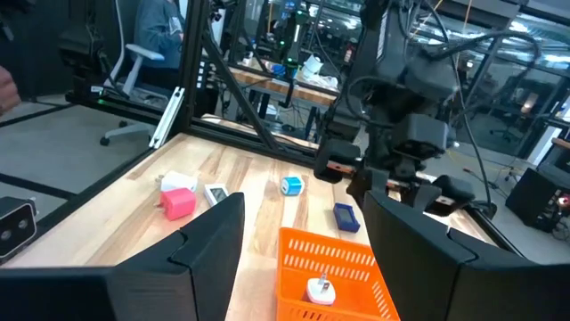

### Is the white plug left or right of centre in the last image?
left

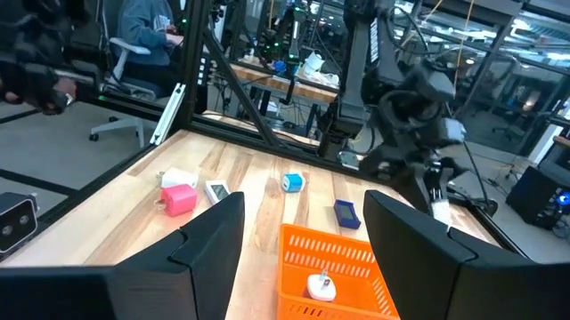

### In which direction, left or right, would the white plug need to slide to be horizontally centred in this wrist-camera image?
right

